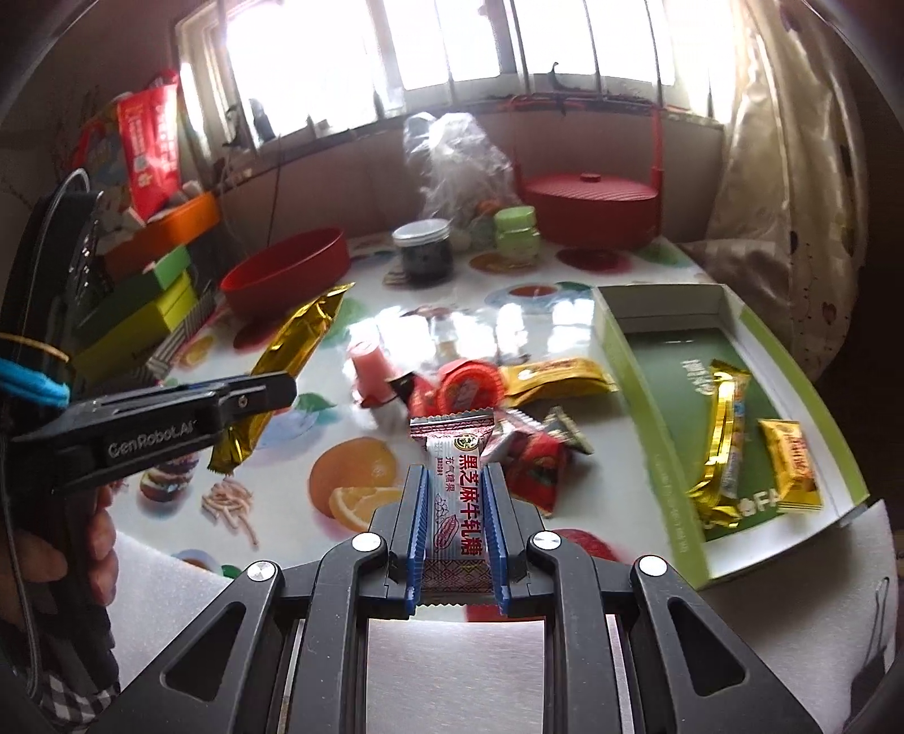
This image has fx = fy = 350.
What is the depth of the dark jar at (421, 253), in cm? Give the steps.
Physical size ≈ 6.5 cm
Edges: (399, 258), (451, 247)
Size in the image = √((451 - 399)² + (258 - 247)²) = 53 px
Distance from the camera = focal length · physical size / size in the image = 350 · 6.5 / 53 = 42.9 cm
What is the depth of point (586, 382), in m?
0.22
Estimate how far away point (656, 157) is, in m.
0.38
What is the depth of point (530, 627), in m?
0.13
